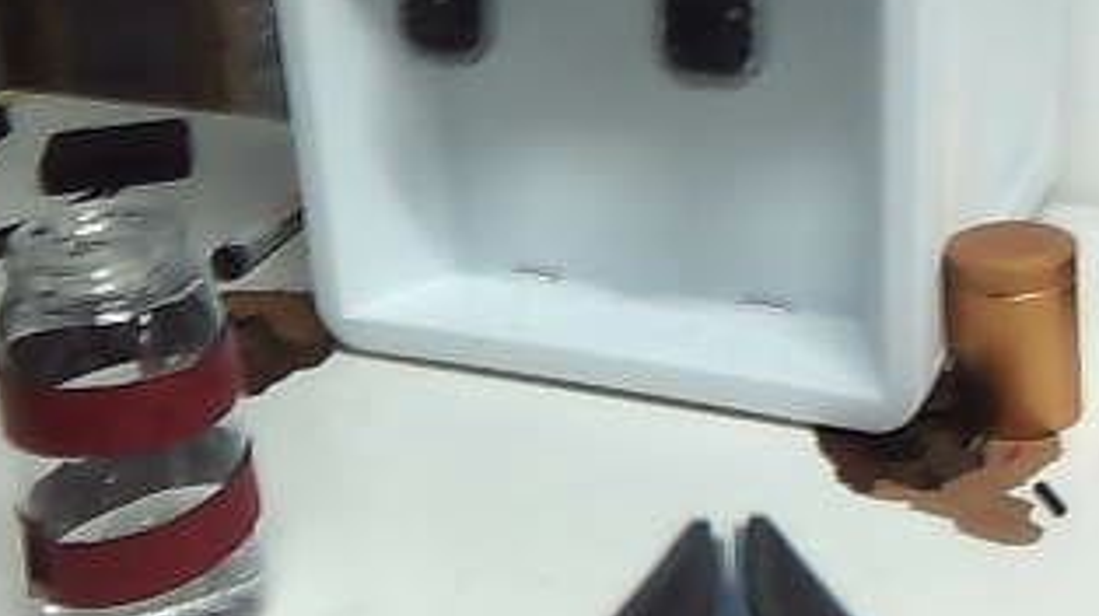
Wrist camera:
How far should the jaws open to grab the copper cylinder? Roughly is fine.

around 0.05 metres

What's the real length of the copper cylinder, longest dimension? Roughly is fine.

around 0.08 metres

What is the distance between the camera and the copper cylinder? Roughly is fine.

around 0.56 metres

